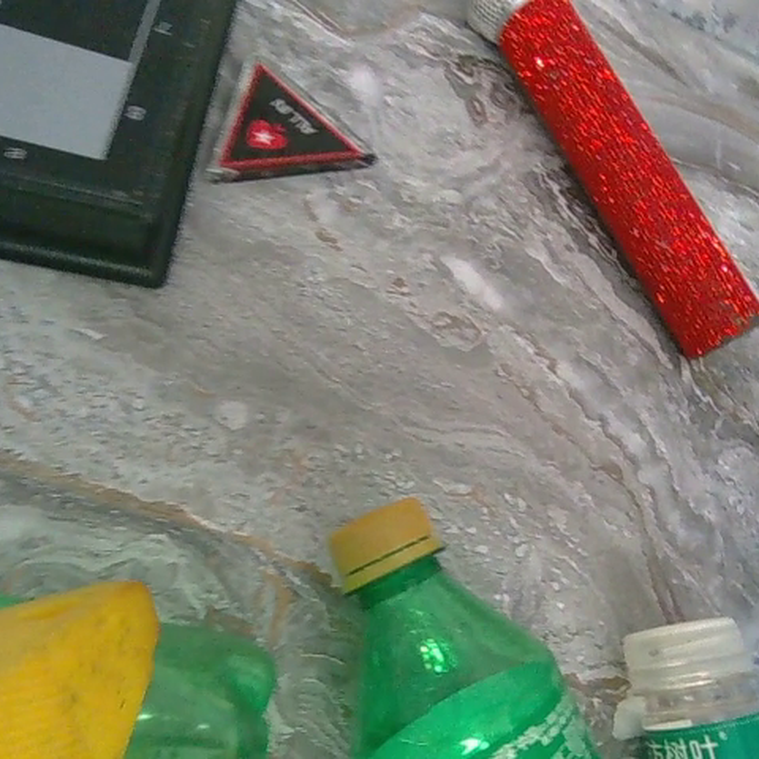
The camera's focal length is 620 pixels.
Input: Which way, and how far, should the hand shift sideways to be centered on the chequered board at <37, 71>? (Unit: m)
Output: 0.130 to the left
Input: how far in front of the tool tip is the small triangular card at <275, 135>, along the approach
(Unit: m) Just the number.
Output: 0.199
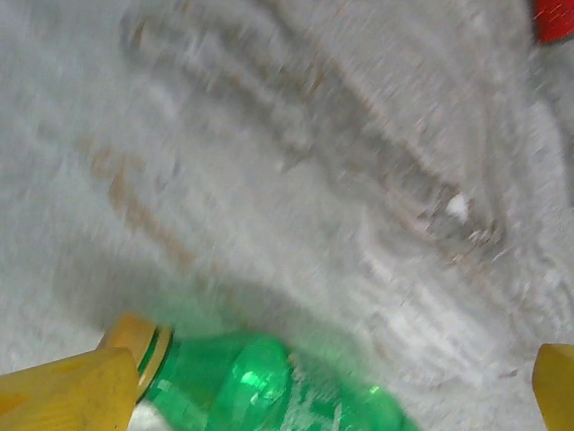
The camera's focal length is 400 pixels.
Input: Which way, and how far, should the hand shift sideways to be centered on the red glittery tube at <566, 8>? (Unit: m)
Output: 0.172 to the right
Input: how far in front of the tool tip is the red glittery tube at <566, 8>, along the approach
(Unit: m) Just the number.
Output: 0.261
